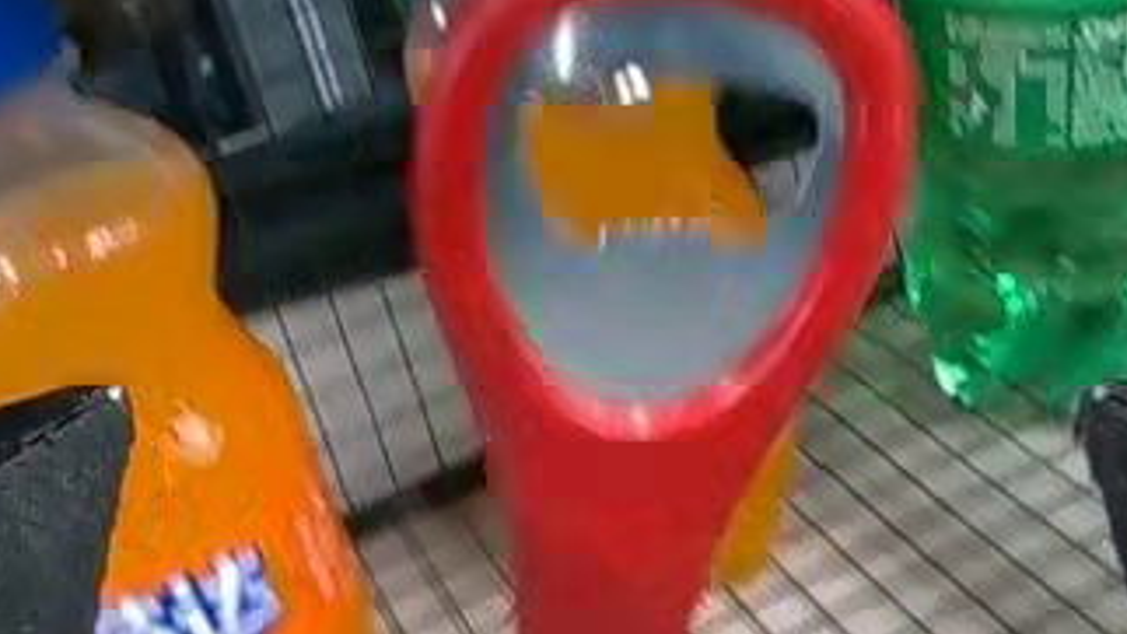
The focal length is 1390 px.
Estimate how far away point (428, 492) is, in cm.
34.3
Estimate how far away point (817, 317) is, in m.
0.13
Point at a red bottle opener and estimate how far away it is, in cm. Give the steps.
Location: (621, 488)
Endpoints: (420, 263), (802, 391)
Apparent size = √((802 - 420)² + (391 - 263)²) = 403 px
Physical size ≈ 3.8 cm
Distance = focal length × physical size / apparent size = 1390 × 3.8 / 403 = 13.1 cm
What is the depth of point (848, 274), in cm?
12.8
